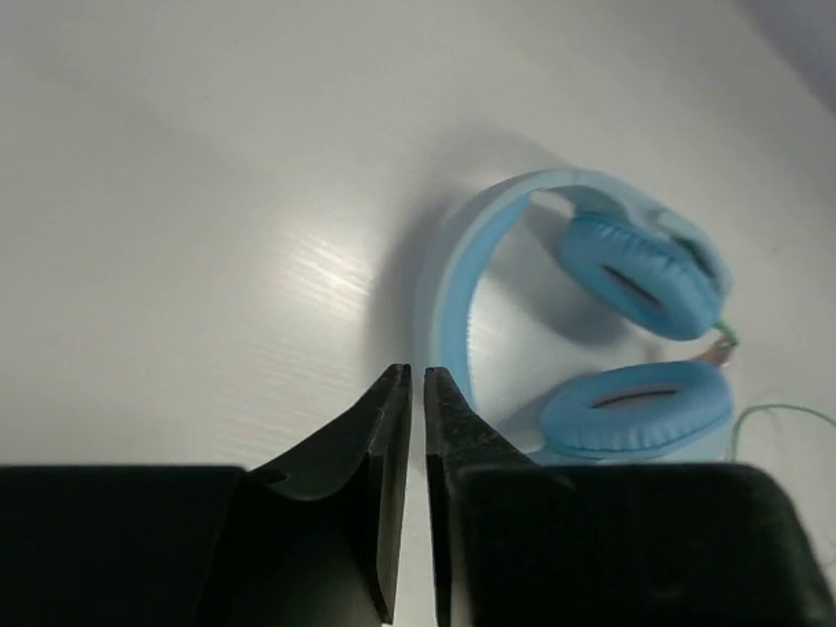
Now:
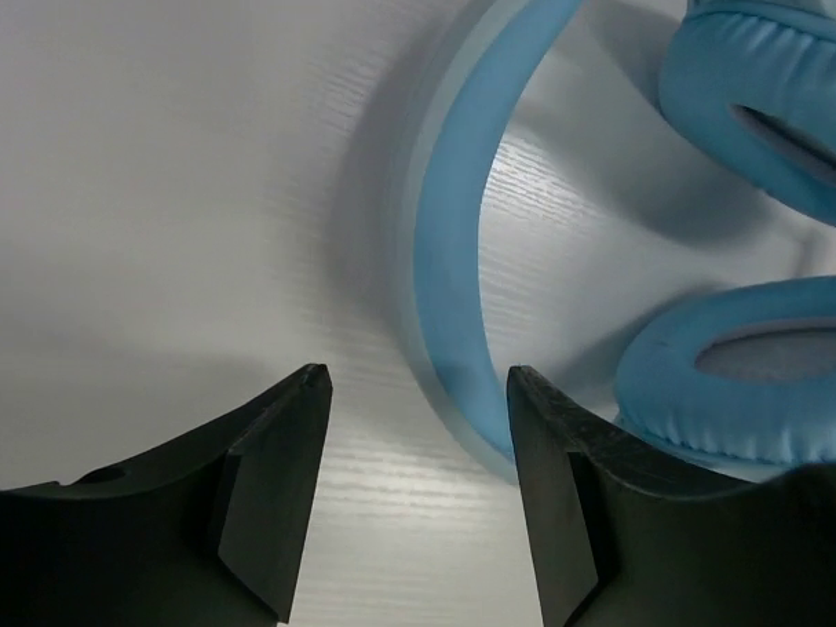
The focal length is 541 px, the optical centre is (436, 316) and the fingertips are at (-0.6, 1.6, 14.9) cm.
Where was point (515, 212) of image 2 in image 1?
[484, 318]
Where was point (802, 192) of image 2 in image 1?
[636, 312]
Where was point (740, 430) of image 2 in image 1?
[611, 432]
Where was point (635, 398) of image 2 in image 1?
[552, 425]
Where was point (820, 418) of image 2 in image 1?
[649, 423]
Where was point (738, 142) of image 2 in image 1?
[602, 284]
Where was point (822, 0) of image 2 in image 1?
[630, 219]
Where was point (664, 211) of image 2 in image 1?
[567, 325]
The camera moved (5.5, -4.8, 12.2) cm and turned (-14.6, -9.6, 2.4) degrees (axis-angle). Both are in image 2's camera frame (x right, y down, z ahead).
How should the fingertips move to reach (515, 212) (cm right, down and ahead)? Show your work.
Same point in image 1: (484, 318)
Lens distortion: small
Corrected for the turn = (484, 318) rotated by (14.6, 9.6, -2.4) degrees = (578, 171)
Parallax in x = 578 − 515 = 63 px
Pixels from centre = 578 − 436 = 142 px
Depth = (focal length × move right − pixels from centre × move ahead) / parallax = (541 × 5.5 − 142 × 12.2) / 63 = (2975.5 − 1732.4) / 63 = 1243.1 / 63 = 19.7 cm
Right of the camera = (x − centre x) × depth / focal length = (515 − 436) × 19.7 / 541 = 2.9 cm
Down from the camera = (y − centre y) × depth / focal length = (212 − 316) × 19.7 / 541 = -3.8 cm
From the fingertips = (right, down, depth) − fingertips = (2.9, -3.8, 19.7) − (-0.6, 1.6, 14.9) = (3.5, -5.4, 4.8) cm
Between the fingers? no
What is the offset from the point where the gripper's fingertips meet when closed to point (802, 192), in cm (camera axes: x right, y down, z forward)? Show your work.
Same point in image 1: (636, 312)
Lens distortion: too large to triangulate
Depth by eye ≈ 18.7 cm
Right of the camera ≈ 12.8 cm
Down from the camera ≈ -4.4 cm
From the fingertips = (right, down, depth) − fingertips = (12.8, -4.4, 18.7) − (-0.6, 1.6, 14.9) = (13.4, -6.0, 3.8) cm
Between the fingers? no
